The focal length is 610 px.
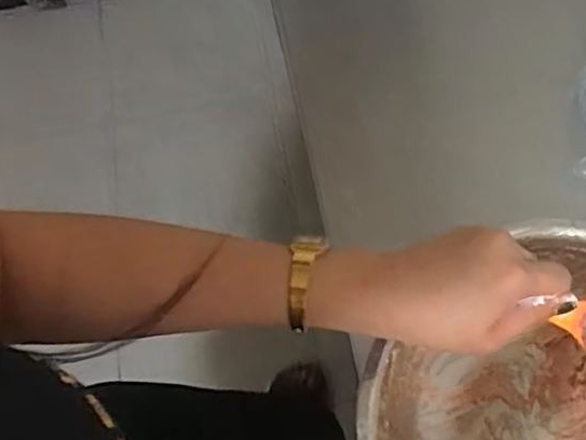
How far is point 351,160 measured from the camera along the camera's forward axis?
49.11 inches

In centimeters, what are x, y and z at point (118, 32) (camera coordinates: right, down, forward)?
(-44.6, -50.6, 171.7)

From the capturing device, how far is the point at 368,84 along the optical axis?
115.9 centimetres

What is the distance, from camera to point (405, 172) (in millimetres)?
1187

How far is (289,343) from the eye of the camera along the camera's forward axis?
1.339 metres

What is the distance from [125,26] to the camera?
68.17 inches

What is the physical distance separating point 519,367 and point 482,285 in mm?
247

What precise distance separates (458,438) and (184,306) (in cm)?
28.7

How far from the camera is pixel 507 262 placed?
1.070 feet

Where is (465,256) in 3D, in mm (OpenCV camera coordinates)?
(97, 20, 334)

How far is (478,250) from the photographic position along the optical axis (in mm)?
332

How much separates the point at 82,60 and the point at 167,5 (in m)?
0.263

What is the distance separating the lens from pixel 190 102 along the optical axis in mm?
1642

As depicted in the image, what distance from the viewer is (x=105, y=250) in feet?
1.166

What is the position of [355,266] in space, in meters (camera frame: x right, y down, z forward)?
(0.038, 0.026, 0.356)

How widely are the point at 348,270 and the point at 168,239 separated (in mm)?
101
